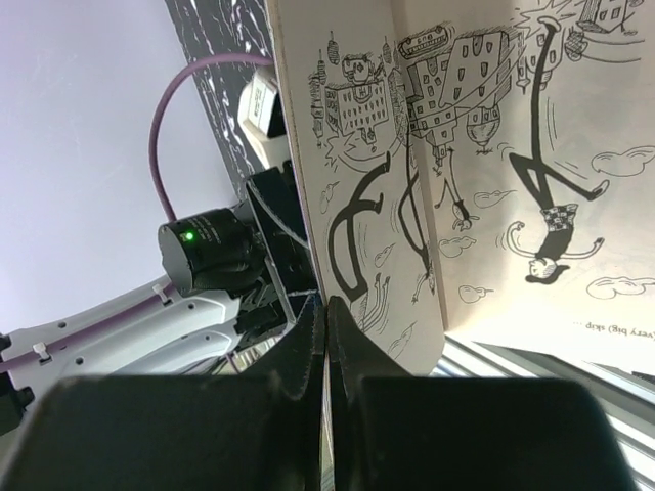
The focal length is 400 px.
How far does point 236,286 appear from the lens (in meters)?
0.35

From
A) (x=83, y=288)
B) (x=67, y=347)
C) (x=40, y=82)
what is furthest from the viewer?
(x=83, y=288)

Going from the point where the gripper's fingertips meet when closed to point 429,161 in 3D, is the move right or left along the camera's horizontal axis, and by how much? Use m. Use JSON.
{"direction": "right", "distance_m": 0.054}

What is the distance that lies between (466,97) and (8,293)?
759mm

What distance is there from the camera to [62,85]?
602mm

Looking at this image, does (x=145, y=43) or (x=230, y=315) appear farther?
(x=145, y=43)

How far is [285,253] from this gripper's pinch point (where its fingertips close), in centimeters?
10.1

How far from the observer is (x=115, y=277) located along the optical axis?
28.66 inches

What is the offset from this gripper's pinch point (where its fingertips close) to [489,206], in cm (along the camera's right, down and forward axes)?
(8.3, -4.2, 5.7)

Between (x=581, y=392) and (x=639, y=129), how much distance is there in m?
0.17

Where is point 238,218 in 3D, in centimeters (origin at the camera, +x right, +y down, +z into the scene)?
(-7.9, -2.7, 34.1)

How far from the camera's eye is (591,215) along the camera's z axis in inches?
7.01

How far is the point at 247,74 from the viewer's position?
472mm

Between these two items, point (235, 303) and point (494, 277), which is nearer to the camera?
point (494, 277)

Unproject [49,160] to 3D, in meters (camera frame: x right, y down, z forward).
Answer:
(-0.442, -0.141, 0.621)

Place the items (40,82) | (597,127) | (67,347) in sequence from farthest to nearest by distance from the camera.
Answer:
1. (40,82)
2. (67,347)
3. (597,127)

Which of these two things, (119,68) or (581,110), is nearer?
(581,110)

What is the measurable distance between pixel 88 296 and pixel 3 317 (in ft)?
0.41

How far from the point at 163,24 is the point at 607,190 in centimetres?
68.0

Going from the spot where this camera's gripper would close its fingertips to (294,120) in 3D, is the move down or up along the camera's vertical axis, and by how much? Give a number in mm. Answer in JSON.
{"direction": "up", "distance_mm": 65}

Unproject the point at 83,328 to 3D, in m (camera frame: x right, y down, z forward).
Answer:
(-0.203, 0.065, 0.325)

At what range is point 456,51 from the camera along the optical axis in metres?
0.19

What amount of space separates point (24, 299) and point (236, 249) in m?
0.56

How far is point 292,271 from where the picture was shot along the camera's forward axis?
0.811 feet

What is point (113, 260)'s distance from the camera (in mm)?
718

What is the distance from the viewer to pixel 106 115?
2.119ft
